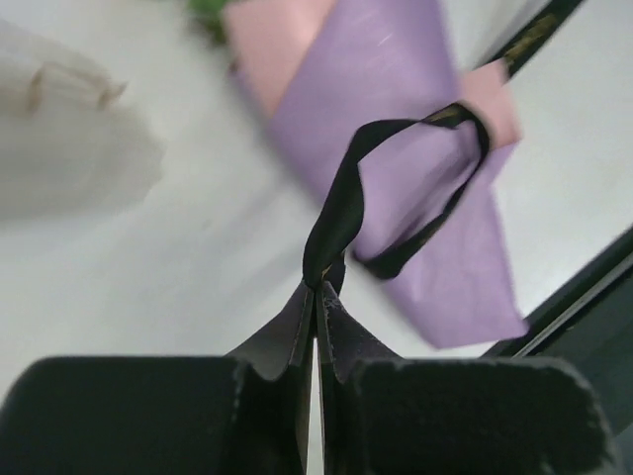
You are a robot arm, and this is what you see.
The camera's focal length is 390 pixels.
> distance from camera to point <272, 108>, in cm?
Roughly 29.7 centimetres.
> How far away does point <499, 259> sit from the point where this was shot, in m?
Roughly 0.328 metres.
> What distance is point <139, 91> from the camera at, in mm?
Roughly 312 millimetres.
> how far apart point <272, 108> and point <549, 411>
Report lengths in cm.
Roughly 29.6 centimetres.
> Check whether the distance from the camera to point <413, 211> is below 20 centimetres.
Nope.
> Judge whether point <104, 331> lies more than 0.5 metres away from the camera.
Nope.
